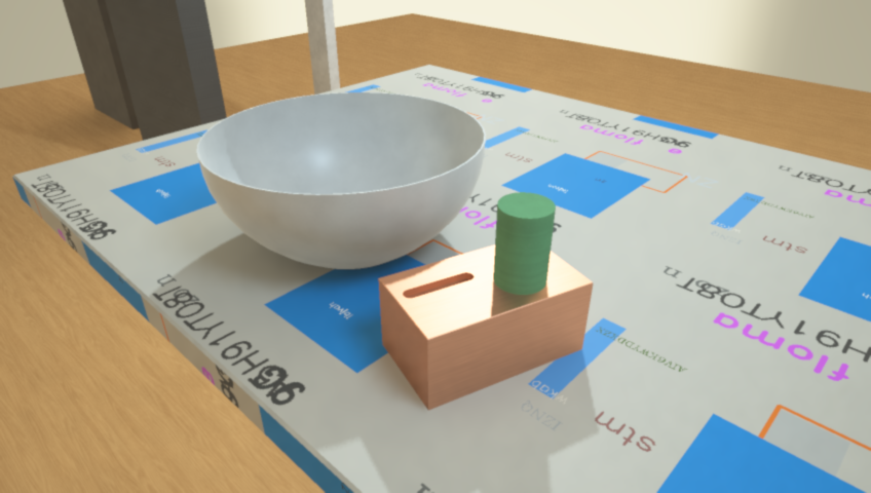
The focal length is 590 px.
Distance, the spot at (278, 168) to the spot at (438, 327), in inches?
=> 11.4 inches
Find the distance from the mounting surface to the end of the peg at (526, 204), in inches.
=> 2.0 inches
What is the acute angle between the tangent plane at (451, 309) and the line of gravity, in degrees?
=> 90°
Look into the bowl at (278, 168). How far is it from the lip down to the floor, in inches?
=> 3.5 inches
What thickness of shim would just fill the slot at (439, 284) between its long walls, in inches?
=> 0.4 inches
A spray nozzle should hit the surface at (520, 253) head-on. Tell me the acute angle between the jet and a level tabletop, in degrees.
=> 0°
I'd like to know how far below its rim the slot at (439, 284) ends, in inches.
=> 0.2 inches
